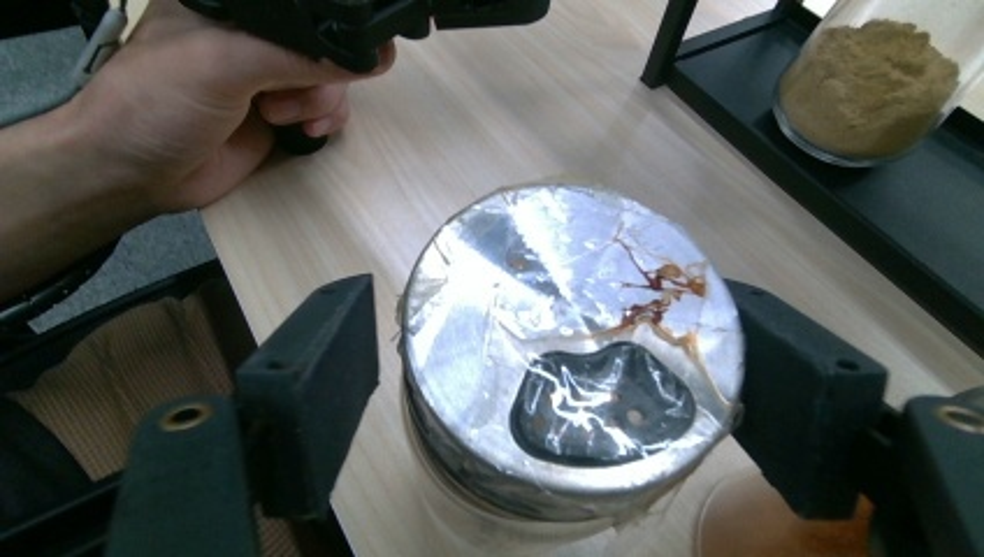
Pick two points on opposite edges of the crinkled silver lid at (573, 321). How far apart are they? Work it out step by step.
Real span ≈ 5.5 cm
Opposite edges: (573, 186), (573, 521)
Span in pixels = 521 - 186 = 335 px
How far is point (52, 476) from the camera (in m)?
0.21
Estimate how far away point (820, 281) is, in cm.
22.1
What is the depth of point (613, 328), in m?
0.07
